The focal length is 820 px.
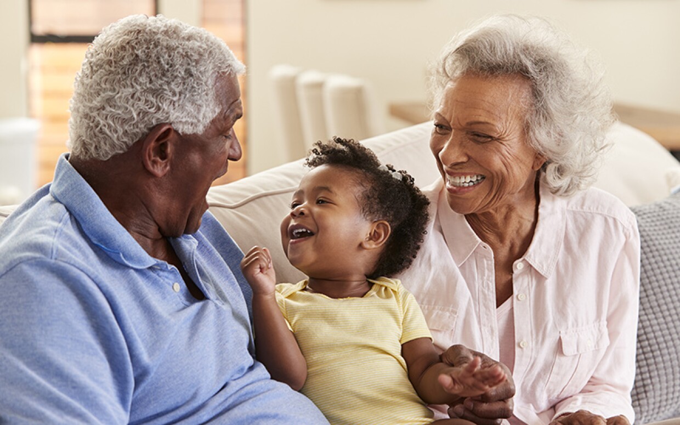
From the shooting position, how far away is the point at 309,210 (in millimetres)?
1632

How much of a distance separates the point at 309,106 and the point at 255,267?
3.07m

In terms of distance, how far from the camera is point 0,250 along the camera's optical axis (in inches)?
45.9

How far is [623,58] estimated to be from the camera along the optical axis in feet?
20.1

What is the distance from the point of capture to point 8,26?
482 cm

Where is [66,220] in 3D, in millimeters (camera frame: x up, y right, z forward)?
(-12, -407, 1216)

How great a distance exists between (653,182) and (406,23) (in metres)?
3.69

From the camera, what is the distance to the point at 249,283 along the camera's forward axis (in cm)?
149

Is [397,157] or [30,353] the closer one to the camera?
[30,353]

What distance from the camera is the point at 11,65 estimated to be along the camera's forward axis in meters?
4.84

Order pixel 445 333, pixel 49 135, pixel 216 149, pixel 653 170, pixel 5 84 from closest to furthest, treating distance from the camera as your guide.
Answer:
pixel 216 149 → pixel 445 333 → pixel 653 170 → pixel 5 84 → pixel 49 135

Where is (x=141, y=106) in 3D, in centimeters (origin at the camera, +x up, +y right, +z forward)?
(16, -30, 125)

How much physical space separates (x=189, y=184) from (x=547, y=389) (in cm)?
90

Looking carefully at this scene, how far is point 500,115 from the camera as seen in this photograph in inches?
66.8

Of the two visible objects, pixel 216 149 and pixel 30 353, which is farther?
pixel 216 149

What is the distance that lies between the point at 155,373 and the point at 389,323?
52 centimetres

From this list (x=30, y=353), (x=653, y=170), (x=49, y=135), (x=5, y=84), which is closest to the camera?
(x=30, y=353)

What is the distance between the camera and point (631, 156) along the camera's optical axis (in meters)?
2.46

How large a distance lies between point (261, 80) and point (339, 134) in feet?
5.98

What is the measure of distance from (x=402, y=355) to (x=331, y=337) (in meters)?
0.16

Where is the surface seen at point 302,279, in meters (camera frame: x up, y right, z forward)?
(-0.14, -0.08, 1.77)

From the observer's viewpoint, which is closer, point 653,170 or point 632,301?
point 632,301

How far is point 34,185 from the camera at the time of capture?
4.82 m
